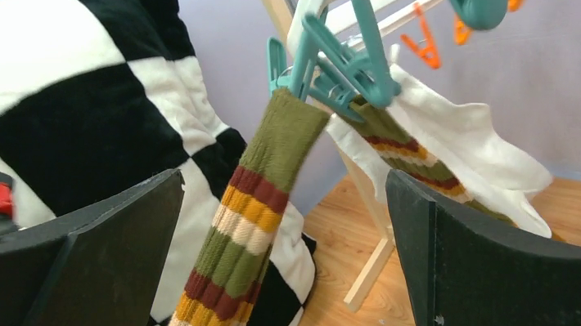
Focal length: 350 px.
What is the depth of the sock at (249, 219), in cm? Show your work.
Real span ~ 3.0 cm
Endpoints: (219, 207), (276, 230)
Span in the image = sqrt((276 - 219)**2 + (230 - 207)**2) = 61 px
Distance from the camera = focal length * real span / span in the image = 350 * 3.0 / 61 = 17.2 cm
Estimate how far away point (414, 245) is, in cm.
11.6
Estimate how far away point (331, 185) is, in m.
0.825
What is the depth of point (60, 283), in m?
0.075
